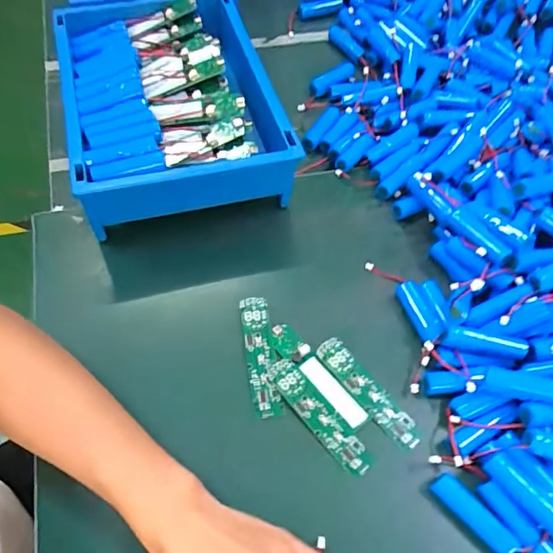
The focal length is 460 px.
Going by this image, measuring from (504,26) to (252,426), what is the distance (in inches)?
27.43

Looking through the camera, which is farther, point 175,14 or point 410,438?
point 175,14

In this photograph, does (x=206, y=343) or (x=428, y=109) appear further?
(x=428, y=109)

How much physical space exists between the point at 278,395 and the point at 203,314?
107mm

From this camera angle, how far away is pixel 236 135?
18.35 inches

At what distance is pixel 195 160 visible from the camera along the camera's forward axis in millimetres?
439

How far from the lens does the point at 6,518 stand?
1.327 ft

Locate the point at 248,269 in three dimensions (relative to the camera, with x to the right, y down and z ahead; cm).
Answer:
(-3.0, -0.6, 47.5)

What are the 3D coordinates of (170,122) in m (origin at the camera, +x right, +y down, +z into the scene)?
(-0.105, -0.150, 0.465)

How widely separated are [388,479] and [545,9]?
28.22 inches

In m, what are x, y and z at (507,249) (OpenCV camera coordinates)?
(0.212, -0.023, 0.450)

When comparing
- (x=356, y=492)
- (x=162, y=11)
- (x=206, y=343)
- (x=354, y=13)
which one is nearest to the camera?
(x=356, y=492)

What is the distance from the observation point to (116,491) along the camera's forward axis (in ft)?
1.003

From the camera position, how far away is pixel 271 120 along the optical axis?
555 mm

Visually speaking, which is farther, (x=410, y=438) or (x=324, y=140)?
(x=324, y=140)

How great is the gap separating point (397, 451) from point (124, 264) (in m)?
0.315

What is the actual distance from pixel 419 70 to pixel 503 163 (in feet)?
0.608

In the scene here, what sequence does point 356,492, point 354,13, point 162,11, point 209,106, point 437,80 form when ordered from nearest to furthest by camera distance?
point 356,492 → point 209,106 → point 162,11 → point 437,80 → point 354,13

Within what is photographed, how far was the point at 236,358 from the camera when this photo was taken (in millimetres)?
416

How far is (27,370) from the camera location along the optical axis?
32.6 centimetres

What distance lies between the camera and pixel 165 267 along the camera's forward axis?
1.541ft

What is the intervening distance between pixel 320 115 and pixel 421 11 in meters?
0.242

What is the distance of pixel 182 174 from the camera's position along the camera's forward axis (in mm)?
423
